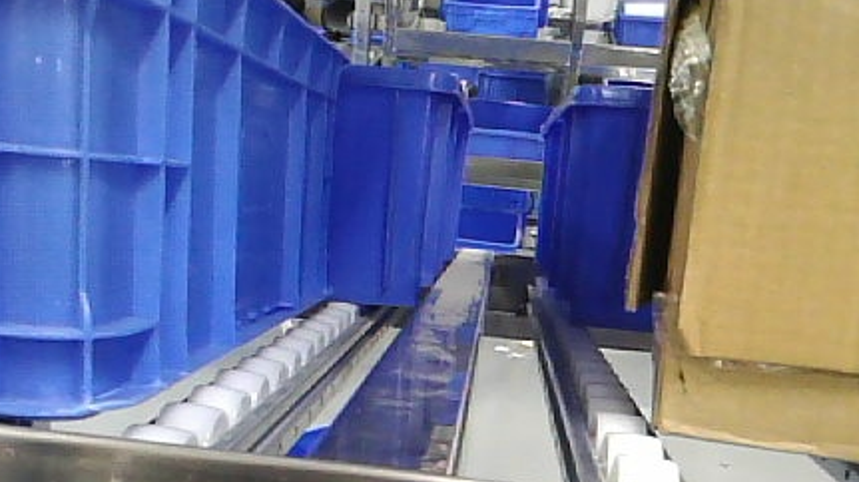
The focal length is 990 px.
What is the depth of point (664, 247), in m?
0.418
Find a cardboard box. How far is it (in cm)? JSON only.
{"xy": [850, 224], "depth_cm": 38.5}
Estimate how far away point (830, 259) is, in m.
0.388
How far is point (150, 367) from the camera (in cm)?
35.2
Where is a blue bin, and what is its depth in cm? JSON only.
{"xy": [594, 162], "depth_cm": 69.8}
